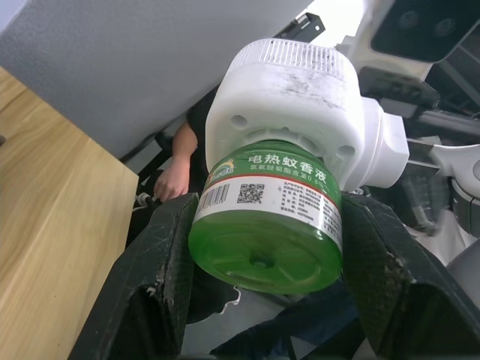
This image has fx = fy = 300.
Can I get the width of the translucent green liquid bottle? I need it in mm. A rough figure will do. Use a full sentence.
The translucent green liquid bottle is approximately 37 millimeters in width.
How far is the translucent green liquid bottle from where the picture was taken? I need it in mm. A rough figure will do. Use a full sentence.
The z-distance from the camera to the translucent green liquid bottle is 69 millimeters.
